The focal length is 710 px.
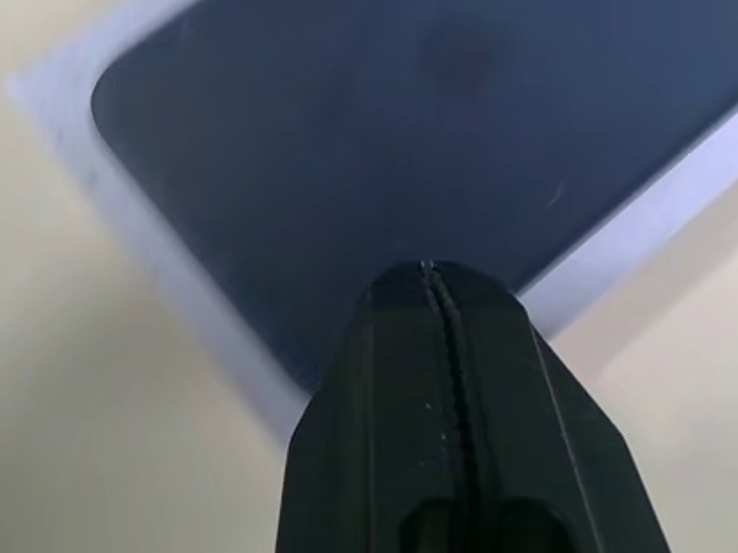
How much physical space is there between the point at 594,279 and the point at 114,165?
73 millimetres

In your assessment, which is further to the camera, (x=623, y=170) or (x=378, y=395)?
(x=623, y=170)

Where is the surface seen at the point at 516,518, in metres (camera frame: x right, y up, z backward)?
(0.012, -0.020, -0.059)

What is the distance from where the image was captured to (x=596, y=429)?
0.067m

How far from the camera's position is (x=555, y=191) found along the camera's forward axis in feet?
0.328

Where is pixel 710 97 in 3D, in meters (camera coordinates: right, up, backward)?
(0.052, 0.027, -0.105)

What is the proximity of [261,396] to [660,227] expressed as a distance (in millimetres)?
64

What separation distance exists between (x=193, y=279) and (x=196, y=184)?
14mm

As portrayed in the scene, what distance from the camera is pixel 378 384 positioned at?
0.066 metres

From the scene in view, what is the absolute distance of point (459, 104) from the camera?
10.4cm

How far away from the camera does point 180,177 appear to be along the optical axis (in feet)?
0.329

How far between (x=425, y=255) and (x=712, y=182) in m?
0.047

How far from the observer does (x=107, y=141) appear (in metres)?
0.102

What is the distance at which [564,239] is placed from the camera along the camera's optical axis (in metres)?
0.101

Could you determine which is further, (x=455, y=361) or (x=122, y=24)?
(x=122, y=24)

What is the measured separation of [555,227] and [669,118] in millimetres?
25

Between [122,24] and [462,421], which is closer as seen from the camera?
[462,421]

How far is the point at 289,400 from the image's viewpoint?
92mm

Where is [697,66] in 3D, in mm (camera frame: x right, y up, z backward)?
(49, 31, -103)

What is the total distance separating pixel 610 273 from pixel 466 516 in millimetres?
56

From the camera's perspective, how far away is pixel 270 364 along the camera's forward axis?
3.74 inches
